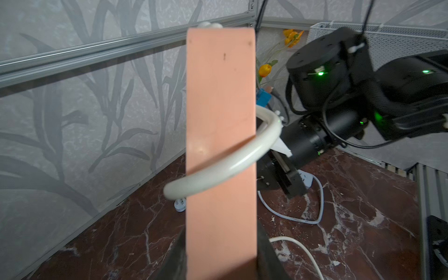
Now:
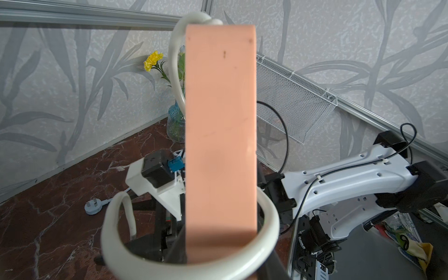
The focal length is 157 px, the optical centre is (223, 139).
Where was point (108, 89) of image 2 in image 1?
[179, 101]
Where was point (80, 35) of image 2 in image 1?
[156, 58]
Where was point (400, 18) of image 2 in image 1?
out of view
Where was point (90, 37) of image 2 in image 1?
[163, 58]
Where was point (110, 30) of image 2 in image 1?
[176, 47]
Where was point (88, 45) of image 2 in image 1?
[162, 65]
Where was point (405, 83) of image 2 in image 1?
out of view
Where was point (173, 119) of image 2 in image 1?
hidden
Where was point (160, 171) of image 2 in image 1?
moved
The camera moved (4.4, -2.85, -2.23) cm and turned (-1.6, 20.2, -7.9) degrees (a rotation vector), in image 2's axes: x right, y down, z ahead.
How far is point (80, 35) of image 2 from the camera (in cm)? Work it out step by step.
In image 1: (156, 58)
Lens distortion: small, but non-square pixels can throw off triangulation
Depth by eye ≈ 38.7 cm
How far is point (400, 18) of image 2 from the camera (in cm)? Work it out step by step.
In image 1: out of view, so can't triangulate
Depth by eye ≈ 44.2 cm
